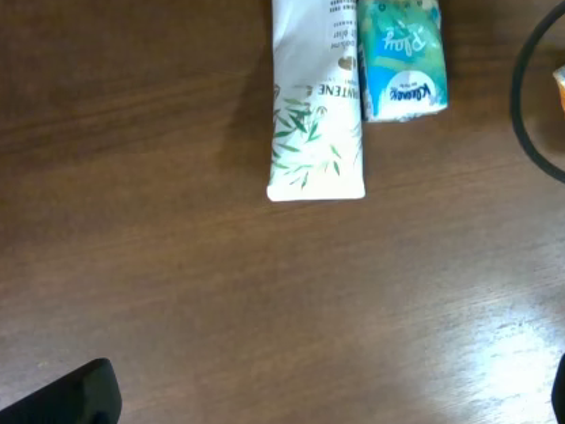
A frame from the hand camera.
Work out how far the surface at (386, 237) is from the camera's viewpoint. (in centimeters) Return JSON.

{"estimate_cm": 31.5}

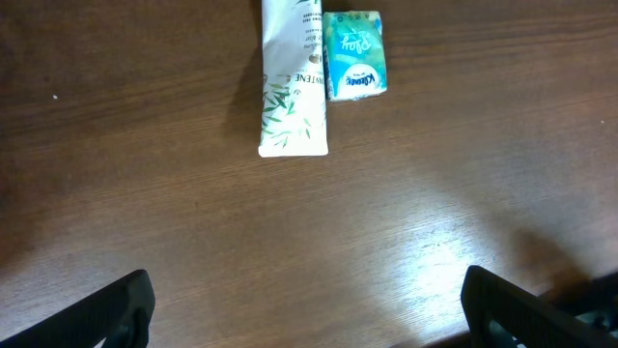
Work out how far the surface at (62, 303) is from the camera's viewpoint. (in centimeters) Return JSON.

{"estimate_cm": 27.6}

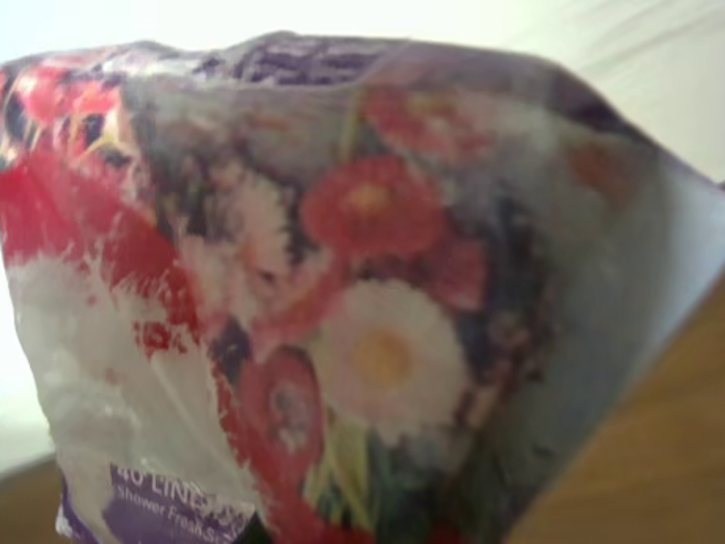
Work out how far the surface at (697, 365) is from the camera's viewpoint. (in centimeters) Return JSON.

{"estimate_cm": 28.3}

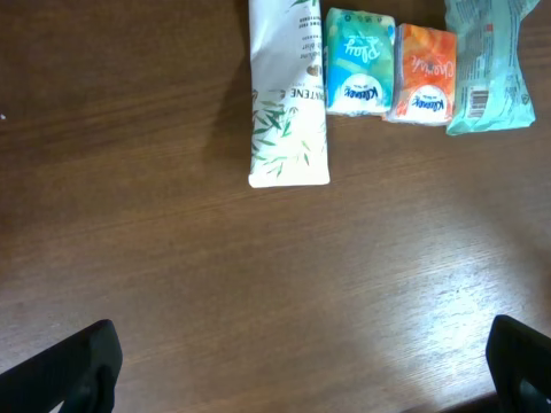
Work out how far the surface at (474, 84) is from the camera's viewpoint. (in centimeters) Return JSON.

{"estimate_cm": 29.1}

